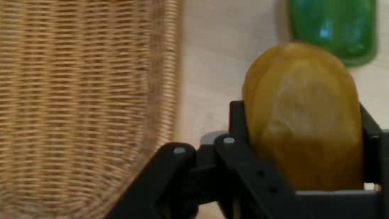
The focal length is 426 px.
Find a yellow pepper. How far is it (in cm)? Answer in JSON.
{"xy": [303, 117], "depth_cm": 14.9}
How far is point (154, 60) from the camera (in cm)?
35.2
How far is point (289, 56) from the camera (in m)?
0.161
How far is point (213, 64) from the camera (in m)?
0.349
